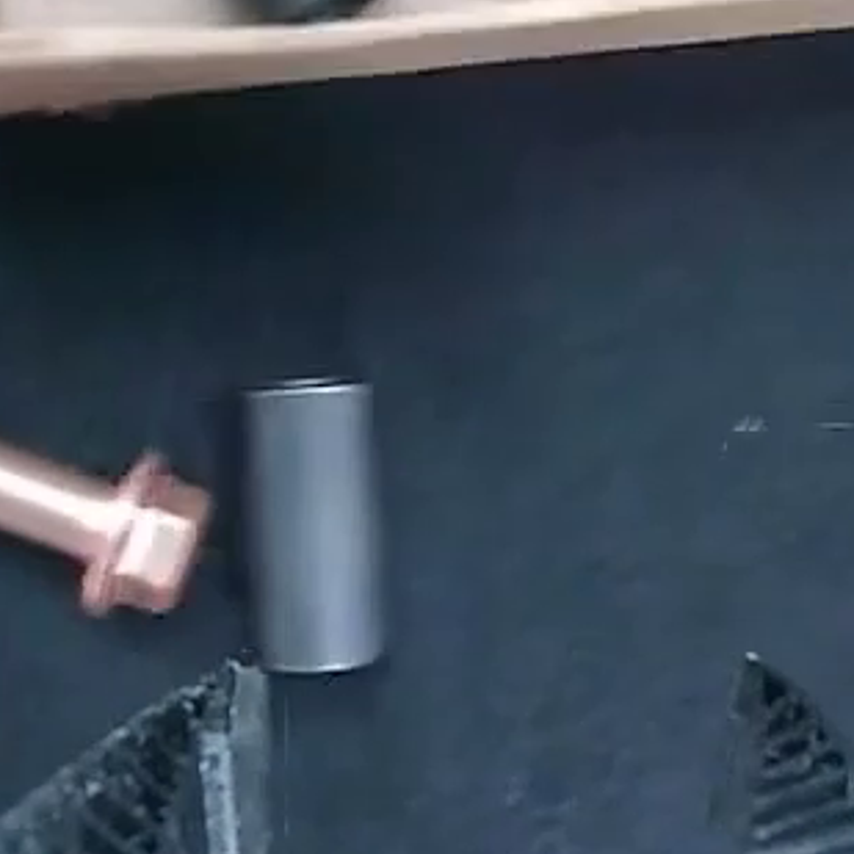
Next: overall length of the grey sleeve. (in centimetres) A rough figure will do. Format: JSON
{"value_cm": 4}
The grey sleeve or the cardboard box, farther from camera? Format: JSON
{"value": "grey sleeve"}
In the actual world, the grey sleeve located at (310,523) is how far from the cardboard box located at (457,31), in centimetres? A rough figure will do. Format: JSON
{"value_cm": 6}
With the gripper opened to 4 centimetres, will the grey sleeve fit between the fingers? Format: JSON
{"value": true}
